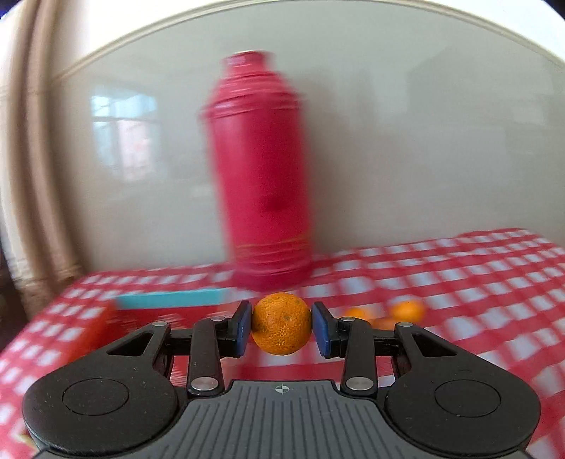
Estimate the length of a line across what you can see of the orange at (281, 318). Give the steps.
Physical size: about 3.3 cm
Edges: (281, 292), (281, 355)
Size in pixels = 355 - 292 = 63 px
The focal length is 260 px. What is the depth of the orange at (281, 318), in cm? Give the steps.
Depth = focal length * physical size / size in pixels = 260 * 3.3 / 63 = 13.6 cm
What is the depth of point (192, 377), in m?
0.063
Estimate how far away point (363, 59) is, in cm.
38.9
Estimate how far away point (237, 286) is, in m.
0.406
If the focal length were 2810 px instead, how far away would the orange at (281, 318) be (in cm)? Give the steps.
Depth = focal length * physical size / size in pixels = 2810 * 3.3 / 63 = 147.2 cm
